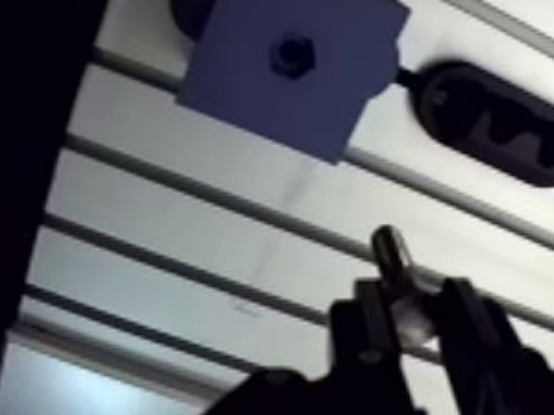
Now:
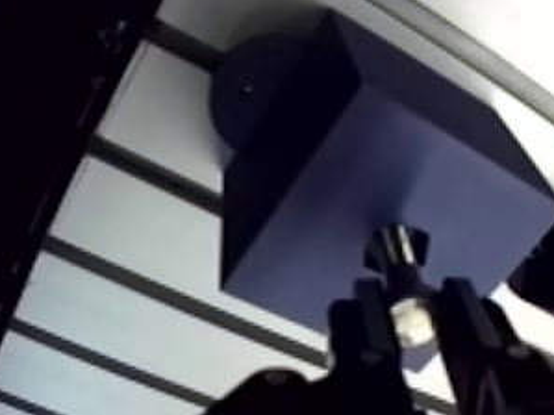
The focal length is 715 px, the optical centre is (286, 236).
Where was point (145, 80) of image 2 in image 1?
[124, 2]
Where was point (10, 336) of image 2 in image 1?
[43, 232]
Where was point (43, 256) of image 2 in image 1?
[65, 153]
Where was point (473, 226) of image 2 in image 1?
[345, 32]
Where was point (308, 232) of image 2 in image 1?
[229, 49]
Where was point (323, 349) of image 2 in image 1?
[294, 215]
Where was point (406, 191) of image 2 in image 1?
[290, 10]
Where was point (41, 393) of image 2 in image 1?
[72, 286]
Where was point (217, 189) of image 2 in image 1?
[189, 79]
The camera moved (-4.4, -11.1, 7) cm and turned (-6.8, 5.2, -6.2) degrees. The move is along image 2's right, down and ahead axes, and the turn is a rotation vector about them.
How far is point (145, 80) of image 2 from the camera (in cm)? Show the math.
Match in image 1: (124, 2)
Lens distortion: too large to triangulate
Estimated depth ≈ 24.2 cm
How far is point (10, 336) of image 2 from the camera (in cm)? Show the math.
Match in image 1: (43, 232)
Lens distortion: too large to triangulate
Estimated depth ≈ 30.5 cm
